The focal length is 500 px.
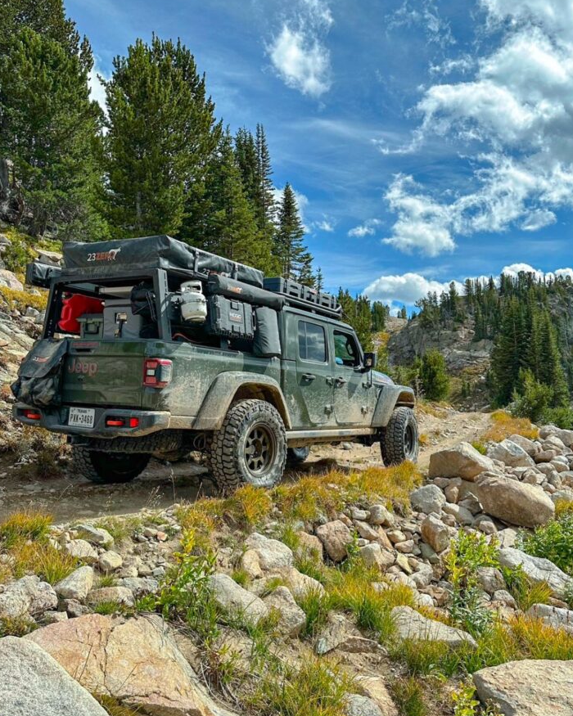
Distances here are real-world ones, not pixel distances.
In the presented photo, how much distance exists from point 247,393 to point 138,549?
2.62 m

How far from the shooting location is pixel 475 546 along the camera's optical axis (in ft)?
15.3

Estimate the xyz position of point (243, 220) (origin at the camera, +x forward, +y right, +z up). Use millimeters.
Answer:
(28103, -2378, 7615)

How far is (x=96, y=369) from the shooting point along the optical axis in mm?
5381

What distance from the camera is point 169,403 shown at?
5055 millimetres

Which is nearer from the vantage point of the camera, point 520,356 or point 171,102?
point 171,102

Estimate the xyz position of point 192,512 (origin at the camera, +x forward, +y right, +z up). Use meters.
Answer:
(4.73, -0.89, -1.46)

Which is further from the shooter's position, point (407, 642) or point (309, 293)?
point (309, 293)

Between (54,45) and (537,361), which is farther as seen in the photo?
(537,361)

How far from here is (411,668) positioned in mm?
3271

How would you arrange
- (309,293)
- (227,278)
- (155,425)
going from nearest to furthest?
1. (155,425)
2. (227,278)
3. (309,293)

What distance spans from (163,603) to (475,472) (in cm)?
566

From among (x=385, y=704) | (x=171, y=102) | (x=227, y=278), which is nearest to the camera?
(x=385, y=704)

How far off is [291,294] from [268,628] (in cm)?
472

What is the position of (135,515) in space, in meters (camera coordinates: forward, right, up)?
(4.70, -1.42, -1.48)

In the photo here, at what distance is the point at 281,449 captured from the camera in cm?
614

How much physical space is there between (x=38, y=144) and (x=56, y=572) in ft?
92.9

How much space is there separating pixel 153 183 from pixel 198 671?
73.3 ft

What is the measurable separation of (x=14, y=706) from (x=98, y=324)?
177 inches

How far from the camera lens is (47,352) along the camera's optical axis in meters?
5.74

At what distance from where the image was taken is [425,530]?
231 inches

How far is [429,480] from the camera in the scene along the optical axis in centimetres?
780

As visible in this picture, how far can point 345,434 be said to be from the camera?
7.75 meters
